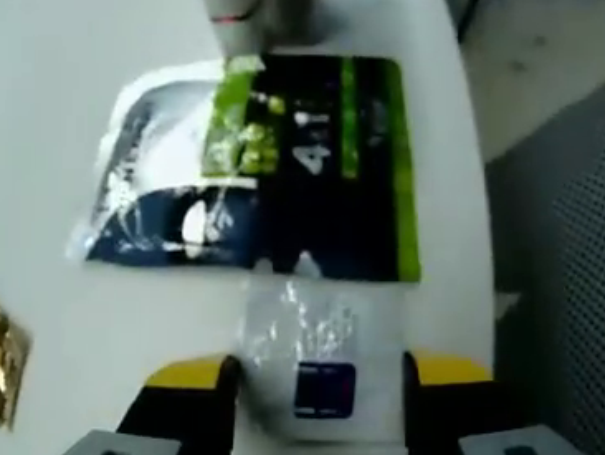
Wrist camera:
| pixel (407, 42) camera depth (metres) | 0.180 |
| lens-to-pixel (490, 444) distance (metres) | 0.053 |
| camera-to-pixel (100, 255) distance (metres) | 0.144 |
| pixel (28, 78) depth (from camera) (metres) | 0.200 |
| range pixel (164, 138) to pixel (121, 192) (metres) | 0.035 |
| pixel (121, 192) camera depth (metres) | 0.154 |
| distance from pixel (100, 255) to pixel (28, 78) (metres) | 0.190 |
